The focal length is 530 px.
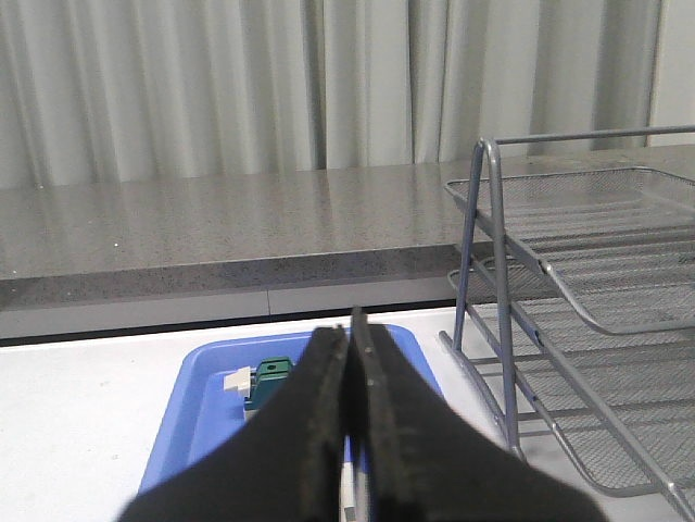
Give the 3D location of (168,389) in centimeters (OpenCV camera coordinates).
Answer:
(-19.9, 17.0, 59.5)

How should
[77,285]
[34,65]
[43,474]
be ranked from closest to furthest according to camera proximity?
[43,474] → [77,285] → [34,65]

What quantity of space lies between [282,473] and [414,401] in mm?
25

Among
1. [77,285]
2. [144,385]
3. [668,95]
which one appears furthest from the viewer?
[668,95]

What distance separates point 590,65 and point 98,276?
116.3 cm

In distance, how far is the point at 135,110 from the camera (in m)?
1.21

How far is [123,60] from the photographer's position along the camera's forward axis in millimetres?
1170

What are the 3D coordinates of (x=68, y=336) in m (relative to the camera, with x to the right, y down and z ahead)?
(-0.377, 0.134, 0.724)

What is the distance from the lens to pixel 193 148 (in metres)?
1.23

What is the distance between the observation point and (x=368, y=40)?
1181mm

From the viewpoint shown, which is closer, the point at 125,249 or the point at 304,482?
the point at 304,482

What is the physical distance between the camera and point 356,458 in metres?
0.11

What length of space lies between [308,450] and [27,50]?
130.3 centimetres

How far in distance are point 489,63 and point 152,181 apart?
2.740ft

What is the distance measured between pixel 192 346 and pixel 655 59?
1232 mm

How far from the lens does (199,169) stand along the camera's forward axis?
4.113 feet

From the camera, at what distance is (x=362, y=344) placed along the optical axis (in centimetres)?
10.8

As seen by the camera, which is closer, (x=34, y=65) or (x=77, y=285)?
(x=77, y=285)

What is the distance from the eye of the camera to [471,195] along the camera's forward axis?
0.52 meters

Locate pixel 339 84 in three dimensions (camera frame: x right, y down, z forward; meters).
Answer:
(-0.021, -0.350, 1.226)

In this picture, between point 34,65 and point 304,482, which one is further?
point 34,65

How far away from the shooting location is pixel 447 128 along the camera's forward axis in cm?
128.8

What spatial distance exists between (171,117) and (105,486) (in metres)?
0.91
